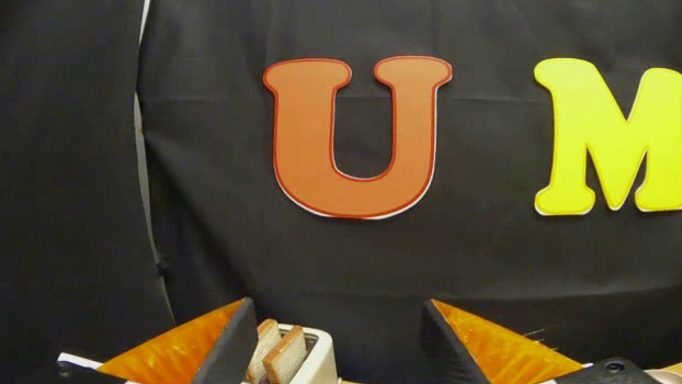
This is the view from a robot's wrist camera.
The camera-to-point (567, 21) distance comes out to 0.453 m.
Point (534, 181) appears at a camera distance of 0.530 m.
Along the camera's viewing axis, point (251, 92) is 0.591 m out.
